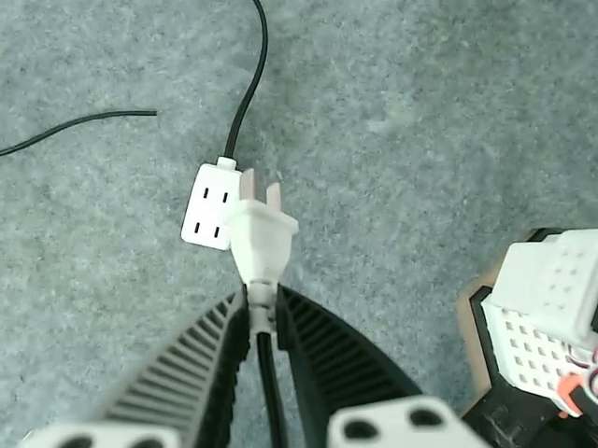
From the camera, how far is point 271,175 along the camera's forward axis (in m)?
0.275

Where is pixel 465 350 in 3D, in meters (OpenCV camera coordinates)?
(0.109, 0.082, 0.275)

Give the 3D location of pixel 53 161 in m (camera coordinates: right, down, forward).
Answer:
(-0.157, -0.041, 0.272)

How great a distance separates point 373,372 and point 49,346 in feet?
0.823

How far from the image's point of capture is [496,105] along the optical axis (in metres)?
0.283

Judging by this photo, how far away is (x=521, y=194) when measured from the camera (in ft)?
0.917

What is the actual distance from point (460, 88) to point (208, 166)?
0.174 metres

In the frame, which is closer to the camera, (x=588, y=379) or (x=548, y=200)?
(x=588, y=379)

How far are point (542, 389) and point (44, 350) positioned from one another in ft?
1.018

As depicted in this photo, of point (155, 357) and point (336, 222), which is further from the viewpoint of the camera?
point (336, 222)

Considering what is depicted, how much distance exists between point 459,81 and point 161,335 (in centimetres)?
25.6

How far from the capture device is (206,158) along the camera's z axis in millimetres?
275

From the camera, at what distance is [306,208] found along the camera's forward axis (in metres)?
0.275

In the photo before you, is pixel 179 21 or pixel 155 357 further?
pixel 179 21

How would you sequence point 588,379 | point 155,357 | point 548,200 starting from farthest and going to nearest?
point 548,200 > point 588,379 > point 155,357

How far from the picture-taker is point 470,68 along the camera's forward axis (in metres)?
0.284

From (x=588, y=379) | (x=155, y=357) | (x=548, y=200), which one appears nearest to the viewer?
(x=155, y=357)

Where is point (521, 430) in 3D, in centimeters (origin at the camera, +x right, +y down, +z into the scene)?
(14.3, 13.1, 26.9)

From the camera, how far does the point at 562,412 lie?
0.887ft

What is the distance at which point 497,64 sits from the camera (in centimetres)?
28.5

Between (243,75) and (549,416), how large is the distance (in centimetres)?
29.8

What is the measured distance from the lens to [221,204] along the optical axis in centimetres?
25.5

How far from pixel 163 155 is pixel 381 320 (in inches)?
6.98
